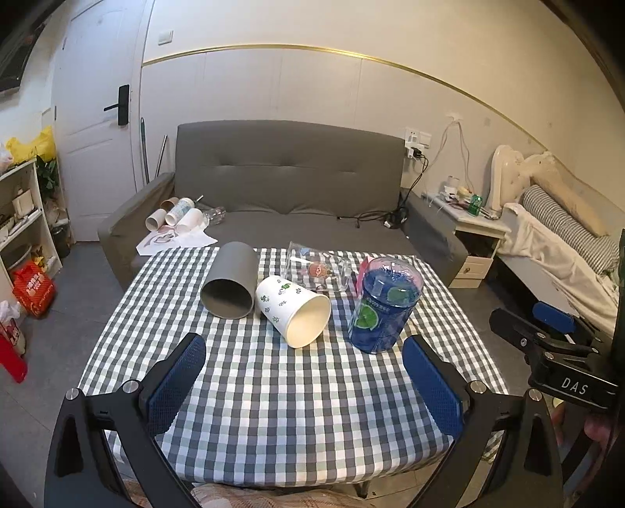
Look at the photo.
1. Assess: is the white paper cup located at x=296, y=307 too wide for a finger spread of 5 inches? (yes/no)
no
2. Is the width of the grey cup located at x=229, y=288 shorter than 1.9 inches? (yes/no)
no
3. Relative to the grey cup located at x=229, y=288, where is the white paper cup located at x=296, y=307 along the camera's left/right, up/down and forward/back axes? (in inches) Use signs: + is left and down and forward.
[-4.2, +0.4, -3.8]
